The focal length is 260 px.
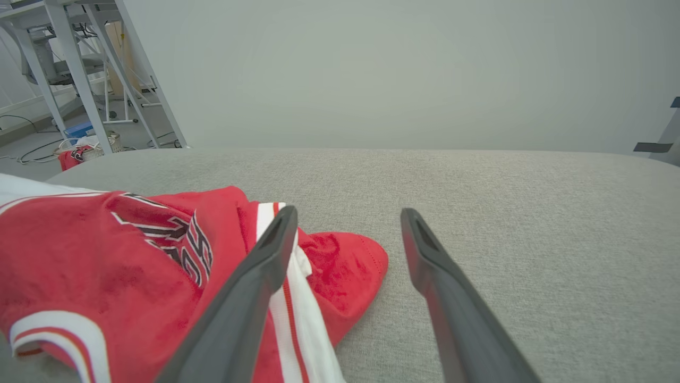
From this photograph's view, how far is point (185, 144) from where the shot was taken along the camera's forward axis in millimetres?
817

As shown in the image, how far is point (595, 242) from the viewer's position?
21.5 cm

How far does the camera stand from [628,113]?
46.5 centimetres

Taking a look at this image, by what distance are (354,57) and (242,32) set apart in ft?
0.841

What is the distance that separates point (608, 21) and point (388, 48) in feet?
1.199

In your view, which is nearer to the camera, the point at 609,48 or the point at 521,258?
the point at 521,258

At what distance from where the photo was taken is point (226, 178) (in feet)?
1.178

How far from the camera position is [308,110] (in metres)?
0.634

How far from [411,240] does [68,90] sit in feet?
11.262

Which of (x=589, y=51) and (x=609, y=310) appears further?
(x=589, y=51)

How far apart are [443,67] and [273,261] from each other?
546 millimetres

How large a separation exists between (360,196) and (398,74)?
0.357 metres

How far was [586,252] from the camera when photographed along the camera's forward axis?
8.17 inches

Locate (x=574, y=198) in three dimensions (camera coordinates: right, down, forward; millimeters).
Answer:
(246, 9, 264)

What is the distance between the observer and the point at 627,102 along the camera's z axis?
45.7 cm

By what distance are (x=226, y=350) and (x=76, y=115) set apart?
319.5 centimetres

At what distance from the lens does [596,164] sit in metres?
0.326

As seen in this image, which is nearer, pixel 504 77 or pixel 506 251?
pixel 506 251

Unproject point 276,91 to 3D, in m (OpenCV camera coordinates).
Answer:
(-0.151, -0.238, 0.627)

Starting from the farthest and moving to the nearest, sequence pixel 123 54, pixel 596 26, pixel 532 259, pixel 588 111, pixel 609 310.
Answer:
pixel 123 54 > pixel 588 111 > pixel 596 26 > pixel 532 259 > pixel 609 310

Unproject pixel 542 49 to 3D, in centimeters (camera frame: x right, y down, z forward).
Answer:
(36.1, -24.9, 44.9)

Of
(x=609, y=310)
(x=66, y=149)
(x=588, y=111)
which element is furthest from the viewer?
(x=66, y=149)

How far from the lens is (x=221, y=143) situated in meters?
0.773
